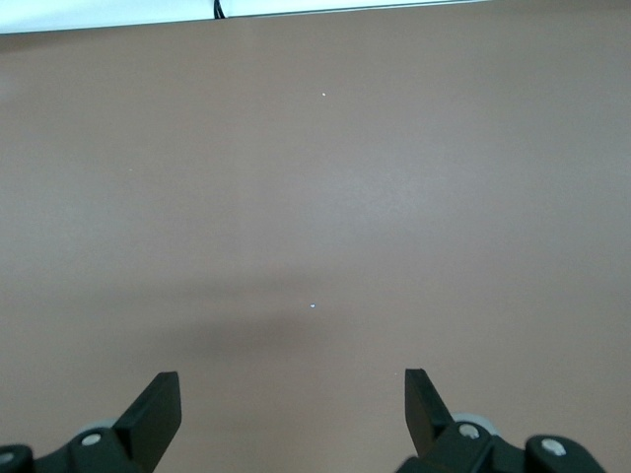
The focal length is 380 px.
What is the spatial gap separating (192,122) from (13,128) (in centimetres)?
30.6

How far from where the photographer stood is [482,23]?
24.24 inches

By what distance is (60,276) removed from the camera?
0.642 metres

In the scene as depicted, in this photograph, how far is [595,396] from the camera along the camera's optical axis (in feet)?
2.057

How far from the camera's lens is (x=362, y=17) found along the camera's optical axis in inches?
24.40

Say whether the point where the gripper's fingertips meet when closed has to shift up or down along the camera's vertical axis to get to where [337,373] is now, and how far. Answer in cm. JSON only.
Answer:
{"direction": "down", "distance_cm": 16.7}

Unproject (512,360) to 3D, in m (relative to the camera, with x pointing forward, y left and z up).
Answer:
(0.629, -0.323, -0.203)

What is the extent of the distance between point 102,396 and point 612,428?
2.812 feet

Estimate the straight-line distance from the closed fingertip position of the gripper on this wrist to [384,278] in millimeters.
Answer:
482

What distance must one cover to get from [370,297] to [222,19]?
52.0cm

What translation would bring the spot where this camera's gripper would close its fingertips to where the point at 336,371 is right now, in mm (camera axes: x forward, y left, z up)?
(472, -42, -164)

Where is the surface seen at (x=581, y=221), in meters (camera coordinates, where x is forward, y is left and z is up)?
(0.620, -0.432, 0.028)

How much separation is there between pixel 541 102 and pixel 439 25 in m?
0.210

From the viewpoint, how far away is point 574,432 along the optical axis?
0.628 meters

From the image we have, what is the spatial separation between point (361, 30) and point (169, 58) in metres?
0.321

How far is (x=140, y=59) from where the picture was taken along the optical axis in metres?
0.629

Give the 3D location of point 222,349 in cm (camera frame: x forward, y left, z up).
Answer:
(63.8, 16.0, -18.7)

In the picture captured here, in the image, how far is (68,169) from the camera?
63.7cm

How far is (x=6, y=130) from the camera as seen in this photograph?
0.637m

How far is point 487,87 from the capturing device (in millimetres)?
618

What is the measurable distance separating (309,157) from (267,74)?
0.501ft

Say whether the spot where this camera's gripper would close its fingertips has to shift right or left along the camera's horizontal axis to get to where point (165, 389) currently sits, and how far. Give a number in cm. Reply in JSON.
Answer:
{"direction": "left", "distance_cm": 4.3}
